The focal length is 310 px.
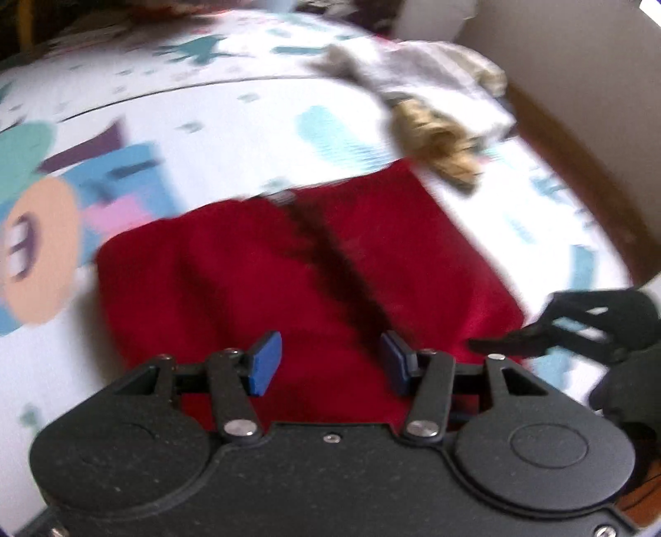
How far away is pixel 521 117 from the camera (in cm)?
104.6

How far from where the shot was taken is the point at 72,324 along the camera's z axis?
0.156m

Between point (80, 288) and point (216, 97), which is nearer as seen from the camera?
point (80, 288)

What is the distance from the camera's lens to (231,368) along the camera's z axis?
8.8 cm

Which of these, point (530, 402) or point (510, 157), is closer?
point (530, 402)

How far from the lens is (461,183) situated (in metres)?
0.394

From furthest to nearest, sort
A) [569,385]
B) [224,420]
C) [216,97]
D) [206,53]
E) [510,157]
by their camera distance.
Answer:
[510,157] → [206,53] → [216,97] → [569,385] → [224,420]

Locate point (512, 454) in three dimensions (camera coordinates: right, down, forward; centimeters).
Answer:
(3.7, 3.8, 4.7)

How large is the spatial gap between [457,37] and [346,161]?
1.252 meters

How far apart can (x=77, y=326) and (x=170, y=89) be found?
0.344m

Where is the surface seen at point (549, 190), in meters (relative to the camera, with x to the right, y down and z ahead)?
(0.522, -0.190, 0.594)

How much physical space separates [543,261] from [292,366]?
0.416 m

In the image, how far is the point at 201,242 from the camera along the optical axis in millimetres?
194

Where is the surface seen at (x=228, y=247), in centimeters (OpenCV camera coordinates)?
(-7.0, -1.5, 20.3)

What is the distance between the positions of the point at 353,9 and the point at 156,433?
1.510 m

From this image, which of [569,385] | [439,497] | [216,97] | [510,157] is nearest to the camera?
[439,497]

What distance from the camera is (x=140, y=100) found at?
0.304 meters

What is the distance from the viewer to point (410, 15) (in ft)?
3.265

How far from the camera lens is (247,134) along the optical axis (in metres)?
0.320

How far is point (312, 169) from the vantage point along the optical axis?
318mm

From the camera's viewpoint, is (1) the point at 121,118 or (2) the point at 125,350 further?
(1) the point at 121,118

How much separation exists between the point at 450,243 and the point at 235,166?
0.715ft

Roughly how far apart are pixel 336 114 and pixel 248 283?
321 millimetres
